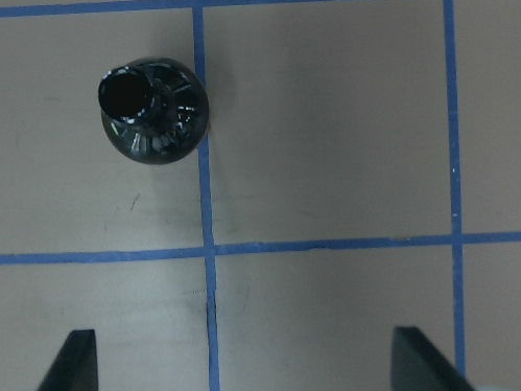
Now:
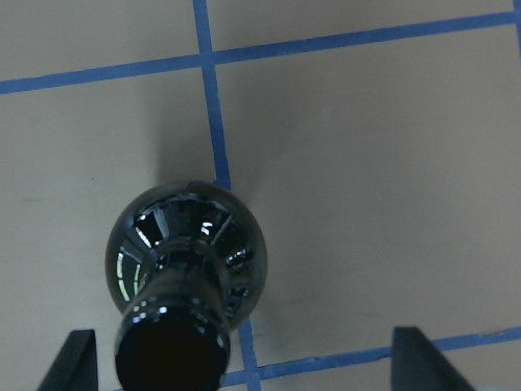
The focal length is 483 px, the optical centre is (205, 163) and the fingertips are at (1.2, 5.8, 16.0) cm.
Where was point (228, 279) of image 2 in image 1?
[175, 115]
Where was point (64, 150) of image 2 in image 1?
[81, 62]
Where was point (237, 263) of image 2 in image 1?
[185, 114]
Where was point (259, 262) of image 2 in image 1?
[201, 123]
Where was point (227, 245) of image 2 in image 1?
[182, 99]
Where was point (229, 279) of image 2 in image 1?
[176, 116]
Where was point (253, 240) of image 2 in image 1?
[202, 103]
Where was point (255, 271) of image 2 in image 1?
[198, 126]
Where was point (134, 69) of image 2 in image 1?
[140, 5]
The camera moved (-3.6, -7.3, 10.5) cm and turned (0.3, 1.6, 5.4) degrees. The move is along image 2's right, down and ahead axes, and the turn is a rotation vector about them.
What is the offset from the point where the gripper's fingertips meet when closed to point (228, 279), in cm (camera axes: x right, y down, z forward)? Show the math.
Same point in image 1: (175, 115)
Lens distortion: small
With the camera's turn undone = (175, 115) rotated by (-0.3, -1.6, -5.4) degrees = (157, 121)
Disparity in y = 121 - 279 = -158 px
Pixels from centre = 121 - 163 = -42 px
Depth = (focal length × move down - pixels from centre × move ahead) / disparity = (483 × (-7.3) - (-42) × 10.5) / (-158) = (-3525.9 - (-441)) / (-158) = -3084.9 / (-158) = 19.5 cm
Right of the camera = (x - centre x) × depth / focal length = (228 - 205) × 19.5 / 483 = 0.9 cm
Down from the camera = (y - centre y) × depth / focal length = (279 - 163) × 19.5 / 483 = 4.7 cm
From the fingertips = (right, down, depth) - fingertips = (0.9, 4.7, 19.5) - (1.2, 5.8, 16.0) = (-0.3, -1.1, 3.5) cm
If I closed now, would that point be between the fingertips? no
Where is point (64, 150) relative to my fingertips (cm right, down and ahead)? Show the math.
Same point in image 1: (81, 62)
Lens distortion: small
With the camera's turn undone = (81, 62) rotated by (-0.3, -1.6, -5.4) degrees = (58, 77)
Disparity in y = 77 - 150 = -73 px
Pixels from centre = 77 - 163 = -86 px
Depth = (focal length × move down - pixels from centre × move ahead) / disparity = (483 × (-7.3) - (-86) × 10.5) / (-73) = (-3525.9 - (-903)) / (-73) = -2622.9 / (-73) = 35.9 cm
Right of the camera = (x - centre x) × depth / focal length = (64 - 205) × 35.9 / 483 = -10.5 cm
Down from the camera = (y - centre y) × depth / focal length = (150 - 163) × 35.9 / 483 = -1.0 cm
From the fingertips = (right, down, depth) - fingertips = (-10.5, -1.0, 35.9) - (1.2, 5.8, 16.0) = (-11.7, -6.8, 19.9) cm
If I closed now, would that point be between the fingertips? no
